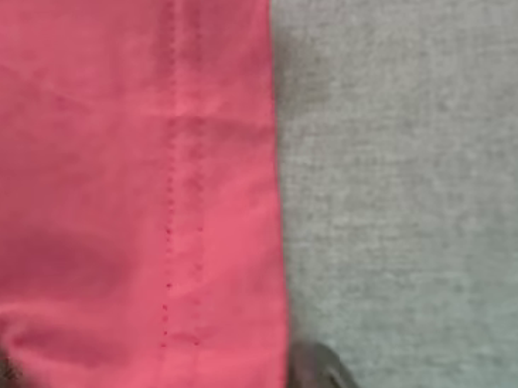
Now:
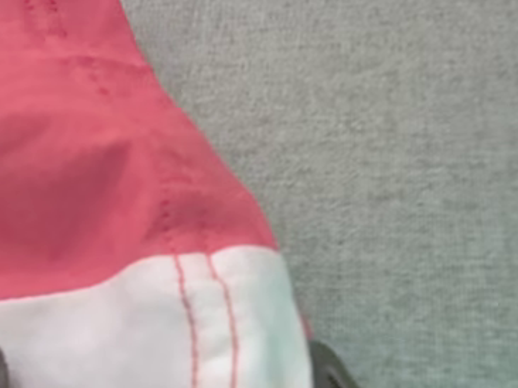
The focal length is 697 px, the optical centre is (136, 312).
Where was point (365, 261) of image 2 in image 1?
out of view
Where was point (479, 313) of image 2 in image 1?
out of view
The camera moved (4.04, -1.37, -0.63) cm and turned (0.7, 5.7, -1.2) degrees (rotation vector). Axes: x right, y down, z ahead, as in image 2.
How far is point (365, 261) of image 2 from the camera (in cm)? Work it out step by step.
Same point in image 1: out of view, so can't triangulate
Estimated depth: about 10.9 cm
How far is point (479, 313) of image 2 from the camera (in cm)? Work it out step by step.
Same point in image 1: out of view, so can't triangulate
Estimated depth: about 9.9 cm
